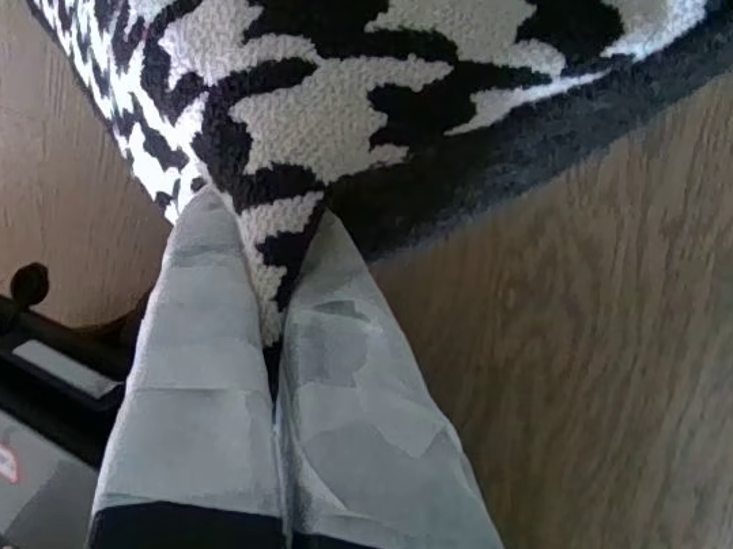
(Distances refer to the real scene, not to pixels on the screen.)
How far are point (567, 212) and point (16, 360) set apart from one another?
0.331 m

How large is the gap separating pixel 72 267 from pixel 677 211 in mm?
487

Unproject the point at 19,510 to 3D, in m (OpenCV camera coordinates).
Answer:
(-0.196, 0.135, 0.470)

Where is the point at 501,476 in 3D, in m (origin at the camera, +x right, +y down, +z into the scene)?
(0.086, 0.136, 0.627)

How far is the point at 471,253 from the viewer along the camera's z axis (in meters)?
0.581

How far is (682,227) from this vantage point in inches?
20.37

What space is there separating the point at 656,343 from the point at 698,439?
0.062 m

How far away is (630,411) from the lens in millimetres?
568

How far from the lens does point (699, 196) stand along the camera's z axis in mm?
509

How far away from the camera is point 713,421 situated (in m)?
0.547

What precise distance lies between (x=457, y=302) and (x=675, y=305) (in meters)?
0.127

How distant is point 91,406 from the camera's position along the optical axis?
0.462 meters

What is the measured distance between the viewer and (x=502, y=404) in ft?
1.986

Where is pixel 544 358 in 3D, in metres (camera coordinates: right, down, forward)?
(0.105, 0.051, 0.581)

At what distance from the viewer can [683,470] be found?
1.858 ft

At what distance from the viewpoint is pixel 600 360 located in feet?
1.856
